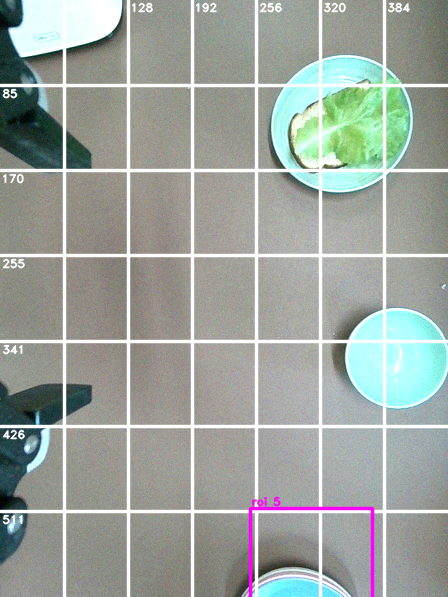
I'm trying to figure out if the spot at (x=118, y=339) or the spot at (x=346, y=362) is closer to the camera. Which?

spot at (x=346, y=362)

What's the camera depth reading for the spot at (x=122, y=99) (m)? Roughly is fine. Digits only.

0.58

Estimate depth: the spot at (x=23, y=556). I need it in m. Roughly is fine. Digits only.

0.59

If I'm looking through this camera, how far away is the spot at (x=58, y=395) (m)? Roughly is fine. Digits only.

0.13

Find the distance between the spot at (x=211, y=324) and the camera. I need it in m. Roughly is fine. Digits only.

0.56

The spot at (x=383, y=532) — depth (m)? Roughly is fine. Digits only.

0.53

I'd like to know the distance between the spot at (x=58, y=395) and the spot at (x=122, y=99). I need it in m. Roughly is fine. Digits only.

0.58

